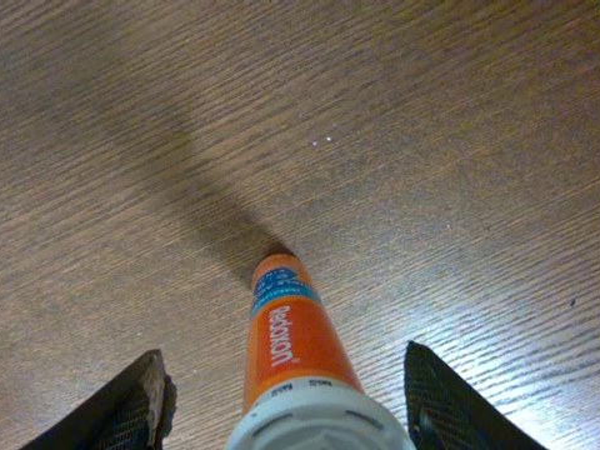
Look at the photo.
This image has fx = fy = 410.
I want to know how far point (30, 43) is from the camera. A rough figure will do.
Roughly 173 mm.
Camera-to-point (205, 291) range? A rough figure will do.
Its depth is about 196 mm.
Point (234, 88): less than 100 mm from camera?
No
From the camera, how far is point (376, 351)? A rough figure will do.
Around 208 mm.
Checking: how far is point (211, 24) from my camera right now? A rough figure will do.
The camera is 180 mm from point (211, 24).
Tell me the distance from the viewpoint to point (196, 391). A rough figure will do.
I'd estimate 202 mm.
